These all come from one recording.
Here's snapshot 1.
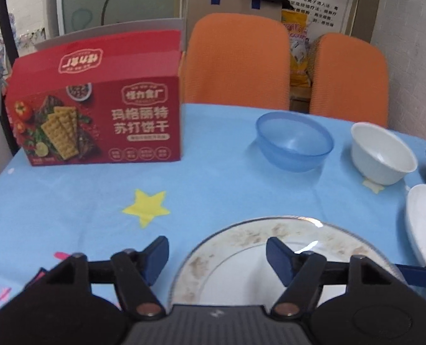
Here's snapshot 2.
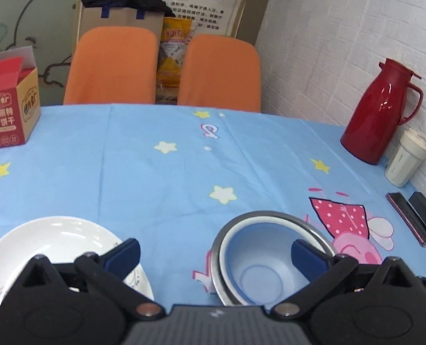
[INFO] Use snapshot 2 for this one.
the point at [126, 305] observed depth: 0.058 m
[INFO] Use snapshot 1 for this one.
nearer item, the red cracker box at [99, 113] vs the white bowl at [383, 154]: The red cracker box
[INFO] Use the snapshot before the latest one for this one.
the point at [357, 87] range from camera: 0.759 m
